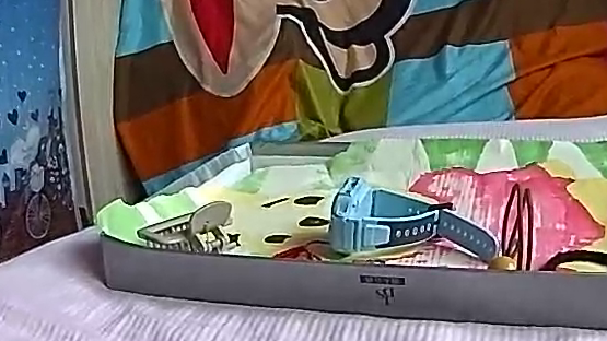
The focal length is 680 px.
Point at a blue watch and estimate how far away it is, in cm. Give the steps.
Location: (373, 220)
Edge pixels: (331, 216), (468, 221)
Size in the image = √((468 - 331)² + (221 - 216)²) = 137 px
Real size ≈ 8.8 cm
Depth = focal length × real size / size in the image = 680 × 8.8 / 137 = 43.7 cm
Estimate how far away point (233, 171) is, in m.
0.566
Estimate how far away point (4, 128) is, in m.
1.032
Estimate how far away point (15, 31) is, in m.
1.059
